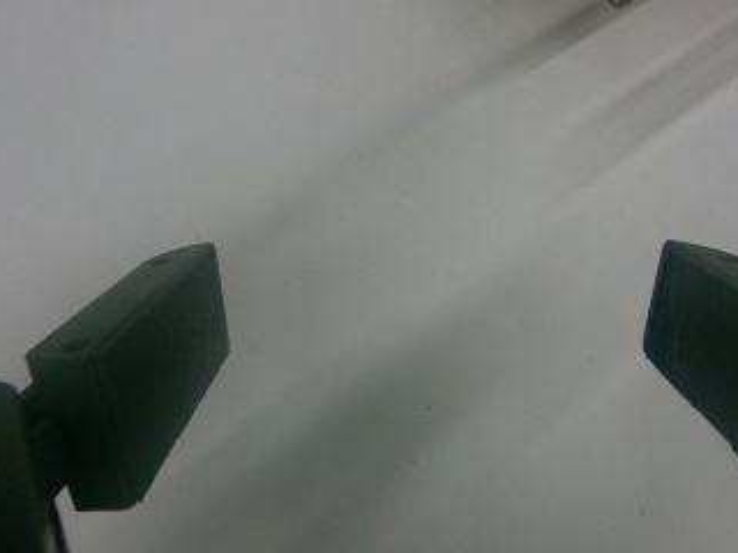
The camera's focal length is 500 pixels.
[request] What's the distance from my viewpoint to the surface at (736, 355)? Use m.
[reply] 0.073 m
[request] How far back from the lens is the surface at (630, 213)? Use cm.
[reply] 15.6 cm
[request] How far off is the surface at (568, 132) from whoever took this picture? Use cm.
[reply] 16.4 cm
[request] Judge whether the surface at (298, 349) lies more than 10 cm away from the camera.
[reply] yes
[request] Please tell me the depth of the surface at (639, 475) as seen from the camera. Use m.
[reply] 0.132 m
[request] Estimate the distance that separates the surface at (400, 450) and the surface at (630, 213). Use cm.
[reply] 10.4 cm
